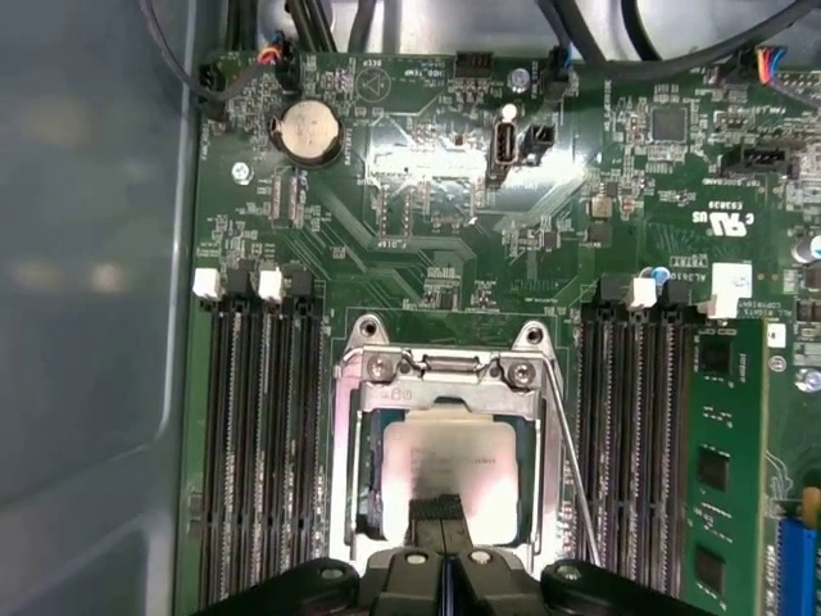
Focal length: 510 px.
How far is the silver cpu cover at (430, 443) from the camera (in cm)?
16.9
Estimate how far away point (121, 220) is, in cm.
13.9
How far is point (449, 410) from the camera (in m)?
0.164
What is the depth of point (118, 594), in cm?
14.8
